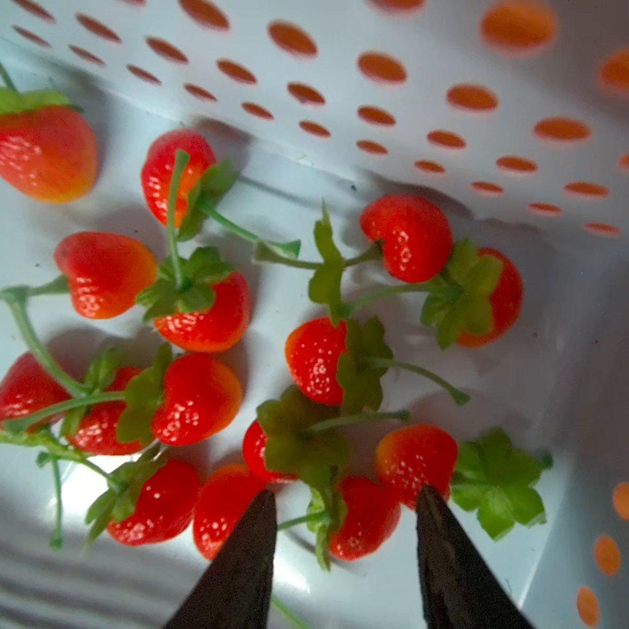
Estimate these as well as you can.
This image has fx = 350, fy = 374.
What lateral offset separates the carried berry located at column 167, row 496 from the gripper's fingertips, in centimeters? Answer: 5.7 centimeters to the left or so.
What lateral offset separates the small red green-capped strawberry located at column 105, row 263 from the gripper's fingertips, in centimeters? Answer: 7.1 centimeters to the left or so.
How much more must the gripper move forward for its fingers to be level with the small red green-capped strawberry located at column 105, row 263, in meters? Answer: 0.033 meters in the pointing direction.
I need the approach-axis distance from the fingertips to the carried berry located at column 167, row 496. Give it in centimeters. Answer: 1.0 centimeters.
